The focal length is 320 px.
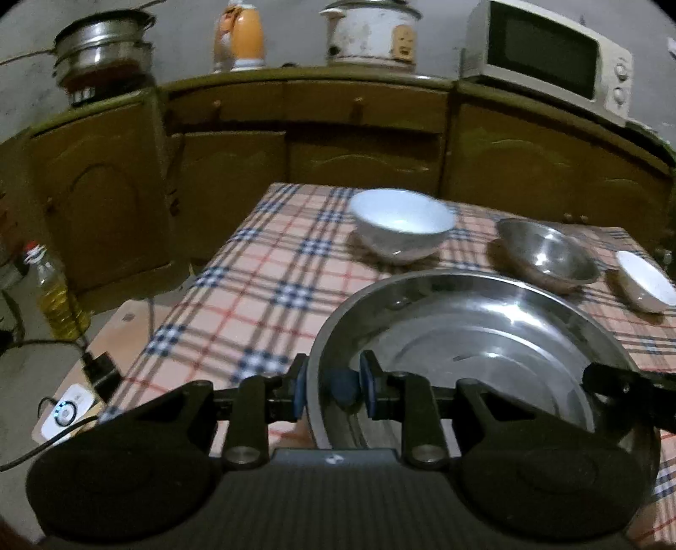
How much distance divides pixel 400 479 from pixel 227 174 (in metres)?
0.88

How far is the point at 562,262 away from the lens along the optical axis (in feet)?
1.28

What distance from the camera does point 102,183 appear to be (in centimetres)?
70.2

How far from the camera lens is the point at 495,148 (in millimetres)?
619

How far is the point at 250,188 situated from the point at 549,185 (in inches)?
31.01

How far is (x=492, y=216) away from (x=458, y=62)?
77.7 centimetres

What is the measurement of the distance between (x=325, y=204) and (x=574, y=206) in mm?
657

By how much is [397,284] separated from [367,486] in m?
0.18

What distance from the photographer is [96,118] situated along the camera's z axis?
1.915 ft

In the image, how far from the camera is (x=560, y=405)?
16.2 cm

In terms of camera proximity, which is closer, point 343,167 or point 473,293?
point 473,293

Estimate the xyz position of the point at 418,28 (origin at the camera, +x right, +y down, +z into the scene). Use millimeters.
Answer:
(296, -942, 824)

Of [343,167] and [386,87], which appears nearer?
[386,87]

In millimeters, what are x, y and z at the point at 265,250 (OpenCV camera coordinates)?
(-91, -49, 393)

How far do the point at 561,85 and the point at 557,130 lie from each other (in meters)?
0.15

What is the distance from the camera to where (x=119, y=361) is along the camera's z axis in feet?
1.26

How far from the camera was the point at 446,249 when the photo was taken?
430 millimetres

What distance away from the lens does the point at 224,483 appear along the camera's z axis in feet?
0.16

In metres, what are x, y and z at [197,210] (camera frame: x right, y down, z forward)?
(-0.430, -0.243, 0.884)

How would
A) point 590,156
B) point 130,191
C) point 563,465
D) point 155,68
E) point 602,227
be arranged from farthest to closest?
1. point 155,68
2. point 130,191
3. point 602,227
4. point 590,156
5. point 563,465

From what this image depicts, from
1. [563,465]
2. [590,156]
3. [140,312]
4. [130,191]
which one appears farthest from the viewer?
[130,191]

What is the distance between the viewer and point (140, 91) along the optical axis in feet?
2.08
